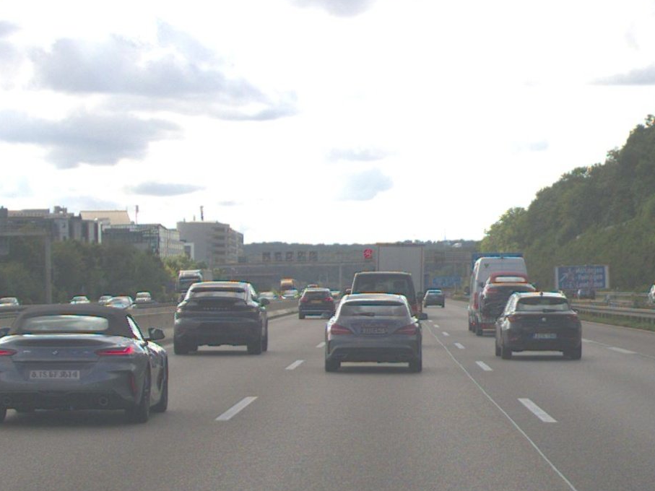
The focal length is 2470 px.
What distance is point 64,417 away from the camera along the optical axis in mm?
25866

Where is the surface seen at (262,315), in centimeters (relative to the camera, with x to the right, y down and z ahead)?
(-144, 154, 5463)

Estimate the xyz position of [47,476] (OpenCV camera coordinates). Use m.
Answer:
(-2.26, 1.85, 20.00)

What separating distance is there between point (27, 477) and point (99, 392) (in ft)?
18.3

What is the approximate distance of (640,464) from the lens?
21.0 metres

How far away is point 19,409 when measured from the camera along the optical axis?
25.6 metres

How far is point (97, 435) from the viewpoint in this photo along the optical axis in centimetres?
2533

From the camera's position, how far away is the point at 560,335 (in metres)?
51.5

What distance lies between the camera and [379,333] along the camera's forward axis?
43.0 m

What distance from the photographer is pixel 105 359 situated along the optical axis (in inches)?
1000

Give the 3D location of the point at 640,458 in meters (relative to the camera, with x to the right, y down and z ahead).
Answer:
(2.80, 1.89, 22.01)

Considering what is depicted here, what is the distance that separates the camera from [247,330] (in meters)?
54.6

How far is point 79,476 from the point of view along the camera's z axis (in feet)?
64.7
